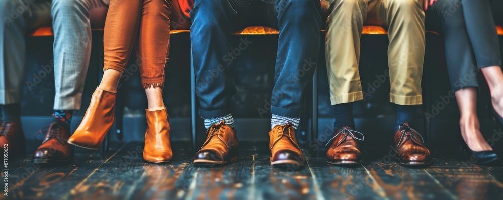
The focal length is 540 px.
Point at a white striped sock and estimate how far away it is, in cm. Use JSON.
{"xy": [219, 120], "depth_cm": 178.2}
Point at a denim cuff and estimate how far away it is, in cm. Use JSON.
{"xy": [215, 113], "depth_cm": 176.5}
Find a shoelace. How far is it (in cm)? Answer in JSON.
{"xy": [350, 133], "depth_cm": 177.0}
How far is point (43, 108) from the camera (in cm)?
213.8
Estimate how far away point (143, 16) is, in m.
1.801
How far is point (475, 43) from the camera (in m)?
1.771
